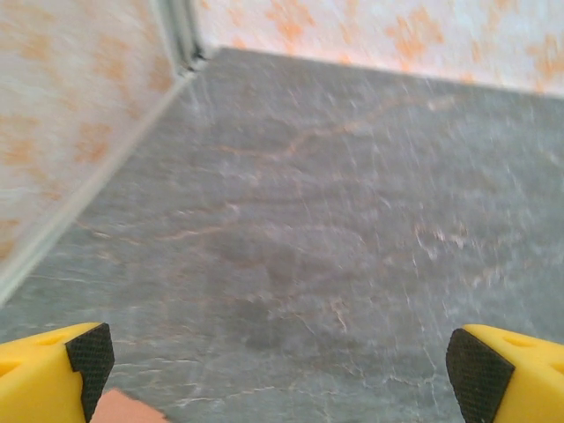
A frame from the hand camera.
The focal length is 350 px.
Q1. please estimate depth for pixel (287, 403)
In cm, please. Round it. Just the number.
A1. 20

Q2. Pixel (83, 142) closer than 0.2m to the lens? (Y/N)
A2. N.

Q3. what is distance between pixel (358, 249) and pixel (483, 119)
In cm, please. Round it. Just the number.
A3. 21

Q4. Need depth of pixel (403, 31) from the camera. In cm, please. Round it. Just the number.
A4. 37

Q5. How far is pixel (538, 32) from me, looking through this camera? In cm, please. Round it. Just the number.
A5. 33

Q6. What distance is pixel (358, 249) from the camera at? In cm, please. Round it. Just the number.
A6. 26

